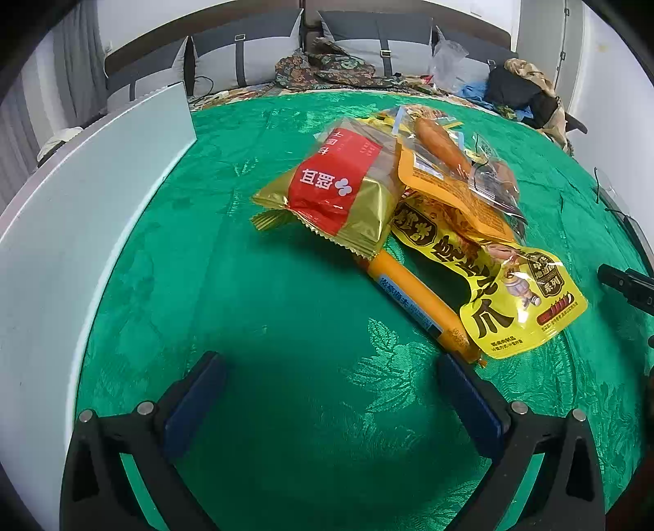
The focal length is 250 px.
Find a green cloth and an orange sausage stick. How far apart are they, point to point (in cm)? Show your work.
Green cloth: pixel (330, 428), depth ≈ 9.7 cm
Orange sausage stick: pixel (425, 306), depth ≈ 11.7 cm
Difference in the image plane ≈ 6.9 cm
Depth difference = 11.7 − 9.7 = 2.0 cm
Distance = √(difference in the image plane² + depth difference²) = √(6.9² + 2.0²) = 7.2 cm
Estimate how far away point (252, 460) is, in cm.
8.6
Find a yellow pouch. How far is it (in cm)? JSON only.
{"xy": [525, 297], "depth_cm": 10.2}
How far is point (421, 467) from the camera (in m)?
0.083
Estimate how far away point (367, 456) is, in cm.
8.8
